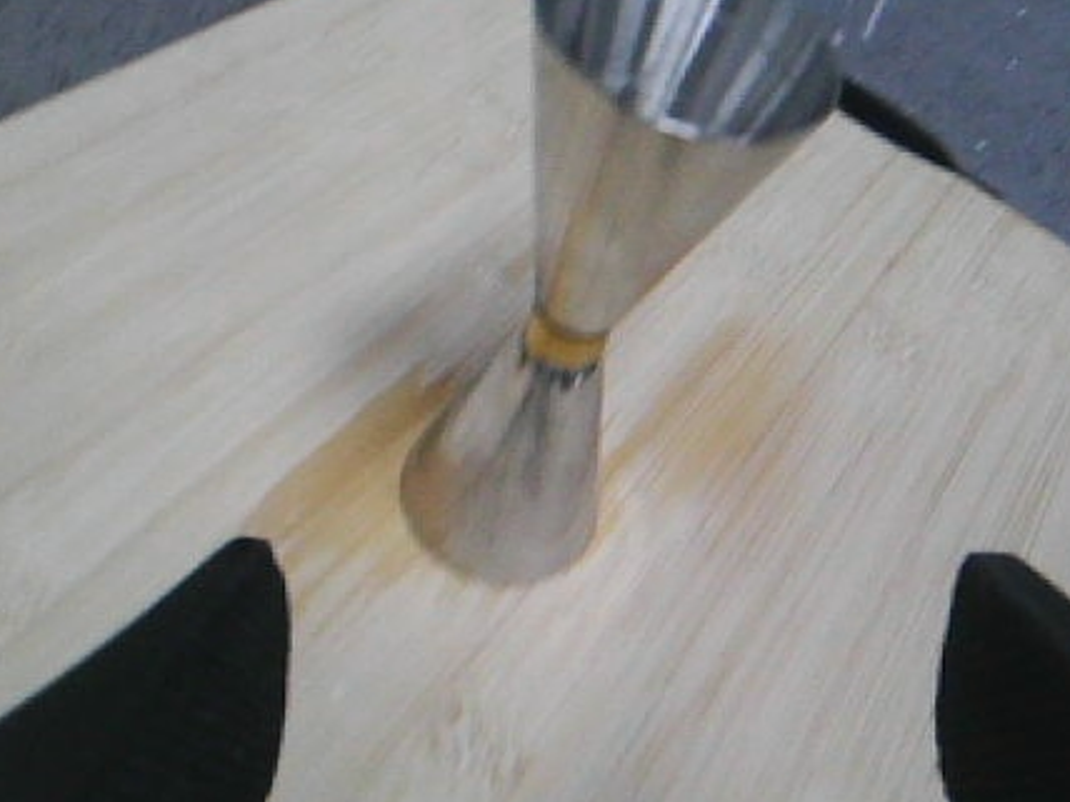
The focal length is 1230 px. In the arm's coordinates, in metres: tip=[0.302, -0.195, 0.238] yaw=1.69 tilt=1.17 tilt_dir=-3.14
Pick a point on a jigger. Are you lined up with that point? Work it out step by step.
Jigger: pixel (683, 76)
Where the gripper would land if lowered straight down: below the image
Error right in the image ~ 0.013 m
Error up in the image ~ 0.109 m
Image right, in the arm's axes = (cos(yaw), sin(yaw)) = (cos(1.69), sin(1.69)) = (-0.119, 0.993)
Image up, in the arm's axes = (-sin(yaw), cos(yaw)) = (-0.993, -0.119)
Move = error right * image right + error up * image up = 0.013 * (-0.119, 0.993) + 0.109 * (-0.993, -0.119) = (-0.110, 0.000) m
New position = tip + move = (0.302, -0.195) + (-0.110, 0.000) = (0.192, -0.195) m
Length of the move = sqrt((-0.110)**2 + 0.000**2) = 0.110 m
Lined up (within 0.02 m)? 0.110 >= 0.02, so no
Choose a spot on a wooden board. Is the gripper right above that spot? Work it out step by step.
Wooden board: pixel (156, 321)
Where the gripper would land if lowered straight down: below the image
Error right in the image ~ -0.068 m
Error up in the image ~ 0.119 m
Image right, in the arm's axes = (cos(yaw), sin(yaw)) = (cos(1.69), sin(1.69)) = (-0.119, 0.993)
Image up, in the arm's axes = (-sin(yaw), cos(yaw)) = (-0.993, -0.119)
Move = error right * image right + error up * image up = -0.068 * (-0.119, 0.993) + 0.119 * (-0.993, -0.119) = (-0.110, -0.082) m
New position = tip + move = (0.302, -0.195) + (-0.110, -0.082) = (0.192, -0.277) m
Length of the move = sqrt((-0.110)**2 + (-0.082)**2) = 0.137 m
Lined up (within 0.02 m)? 0.137 >= 0.02, so no
